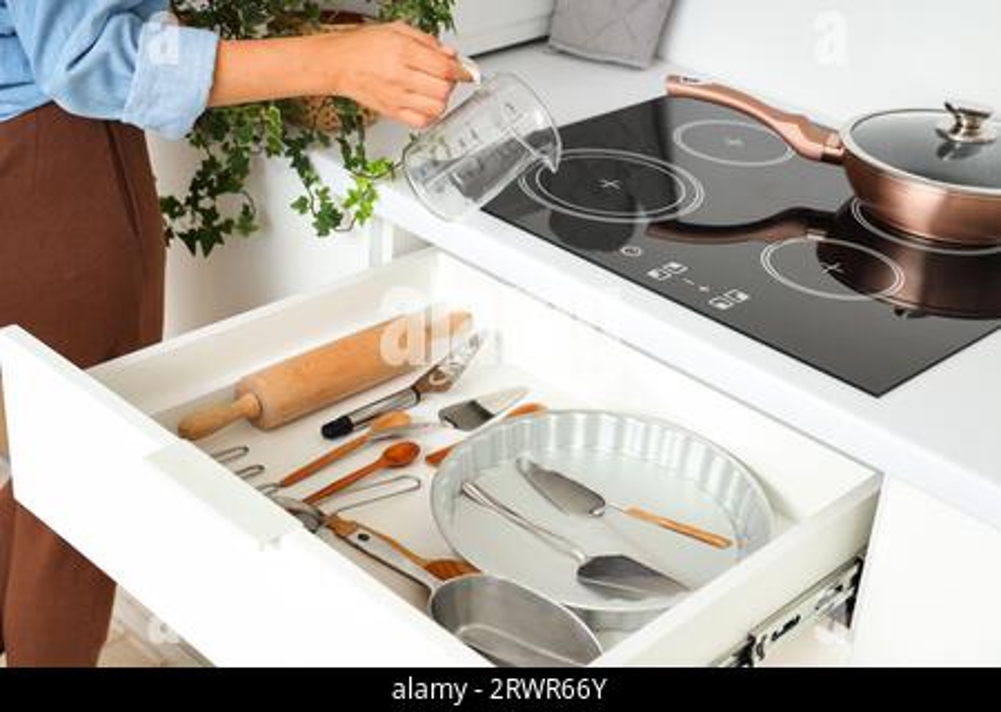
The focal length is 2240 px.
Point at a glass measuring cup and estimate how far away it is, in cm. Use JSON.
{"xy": [481, 147], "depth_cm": 187.1}
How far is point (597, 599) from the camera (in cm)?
169.7
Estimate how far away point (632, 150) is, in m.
2.079
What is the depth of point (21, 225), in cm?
190.4
